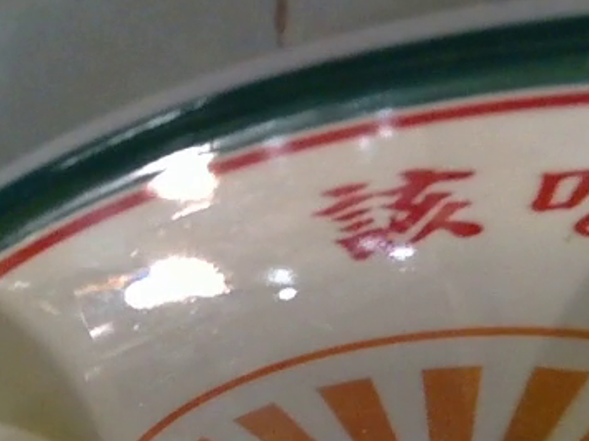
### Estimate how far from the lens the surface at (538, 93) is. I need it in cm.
It's 4.8 cm away.

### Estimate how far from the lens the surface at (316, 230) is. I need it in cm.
It's 5.5 cm away.

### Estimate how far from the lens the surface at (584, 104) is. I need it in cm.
It's 4.8 cm away.

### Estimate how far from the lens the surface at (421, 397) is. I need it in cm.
It's 7.1 cm away.

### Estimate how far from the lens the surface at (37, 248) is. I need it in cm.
It's 5.7 cm away.

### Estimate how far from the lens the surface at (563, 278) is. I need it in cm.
It's 5.8 cm away.

